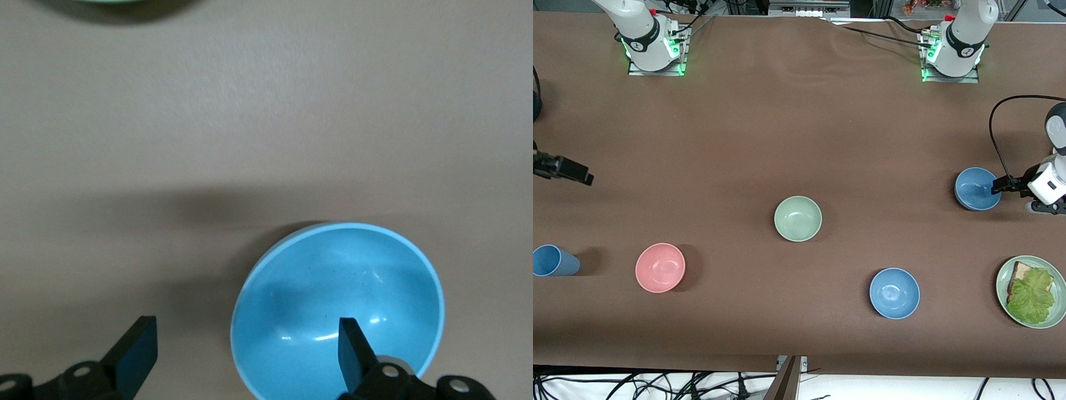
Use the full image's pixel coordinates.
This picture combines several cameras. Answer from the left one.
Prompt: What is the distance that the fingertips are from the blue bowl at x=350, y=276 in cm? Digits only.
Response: 10

